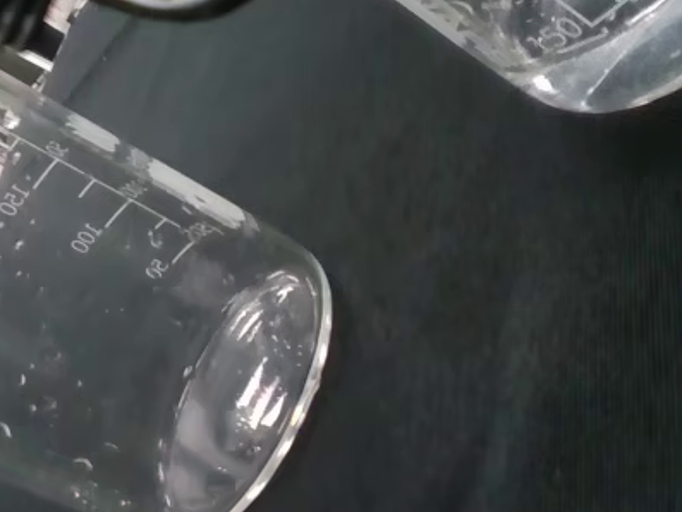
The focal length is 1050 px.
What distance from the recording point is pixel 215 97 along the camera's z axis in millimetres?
334

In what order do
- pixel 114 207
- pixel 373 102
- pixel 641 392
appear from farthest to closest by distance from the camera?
pixel 373 102 > pixel 114 207 > pixel 641 392

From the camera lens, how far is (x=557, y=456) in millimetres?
130

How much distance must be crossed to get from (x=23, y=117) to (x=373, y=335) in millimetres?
69

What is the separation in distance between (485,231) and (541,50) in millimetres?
38

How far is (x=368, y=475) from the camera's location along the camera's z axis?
161 millimetres

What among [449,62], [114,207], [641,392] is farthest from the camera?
[449,62]

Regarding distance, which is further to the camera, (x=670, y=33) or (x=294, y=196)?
(x=294, y=196)

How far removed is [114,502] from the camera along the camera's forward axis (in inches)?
7.18

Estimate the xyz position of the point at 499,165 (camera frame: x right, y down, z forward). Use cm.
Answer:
(2.6, -1.5, 17.2)

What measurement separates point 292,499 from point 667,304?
0.076 meters

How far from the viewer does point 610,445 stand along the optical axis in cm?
12.4

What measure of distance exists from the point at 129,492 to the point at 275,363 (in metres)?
0.033

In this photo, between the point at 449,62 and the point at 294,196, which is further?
the point at 294,196

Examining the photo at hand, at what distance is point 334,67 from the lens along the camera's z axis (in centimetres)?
25.8

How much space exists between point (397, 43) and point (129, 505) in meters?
0.114

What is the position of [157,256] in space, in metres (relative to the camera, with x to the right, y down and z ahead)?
(-0.032, 0.000, 0.179)

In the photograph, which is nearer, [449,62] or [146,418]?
[146,418]

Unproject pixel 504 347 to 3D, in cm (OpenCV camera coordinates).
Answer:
(2.3, 1.3, 14.8)

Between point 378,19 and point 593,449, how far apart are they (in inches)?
5.78

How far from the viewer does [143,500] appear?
18.4 cm

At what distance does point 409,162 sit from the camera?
19.9 cm

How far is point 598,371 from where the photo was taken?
131mm
